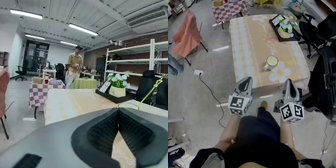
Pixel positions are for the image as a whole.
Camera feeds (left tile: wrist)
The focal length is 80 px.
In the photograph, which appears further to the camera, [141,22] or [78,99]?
[141,22]

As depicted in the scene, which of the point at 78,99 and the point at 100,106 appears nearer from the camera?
the point at 100,106

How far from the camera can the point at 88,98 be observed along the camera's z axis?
0.631 m

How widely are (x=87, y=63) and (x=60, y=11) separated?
358.0 cm

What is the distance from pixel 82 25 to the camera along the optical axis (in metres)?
3.058

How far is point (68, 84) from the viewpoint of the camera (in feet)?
8.538

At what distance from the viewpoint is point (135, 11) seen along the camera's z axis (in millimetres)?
1396

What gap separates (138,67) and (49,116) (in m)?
2.810

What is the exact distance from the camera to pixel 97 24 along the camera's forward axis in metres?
2.751

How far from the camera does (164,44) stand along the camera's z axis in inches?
43.44

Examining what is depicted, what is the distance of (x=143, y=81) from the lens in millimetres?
1417

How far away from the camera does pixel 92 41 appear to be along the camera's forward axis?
14.992ft

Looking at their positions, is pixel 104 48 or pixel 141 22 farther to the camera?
pixel 104 48

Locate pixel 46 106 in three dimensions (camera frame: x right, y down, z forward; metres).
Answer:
(-0.200, 0.116, 0.455)

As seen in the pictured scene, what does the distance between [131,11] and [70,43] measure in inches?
156.45

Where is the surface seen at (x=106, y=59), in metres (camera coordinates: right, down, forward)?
(0.849, -0.949, 3.072)

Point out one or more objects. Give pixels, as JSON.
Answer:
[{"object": "star stick", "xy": [155, 85]}]

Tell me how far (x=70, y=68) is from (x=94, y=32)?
168.2cm
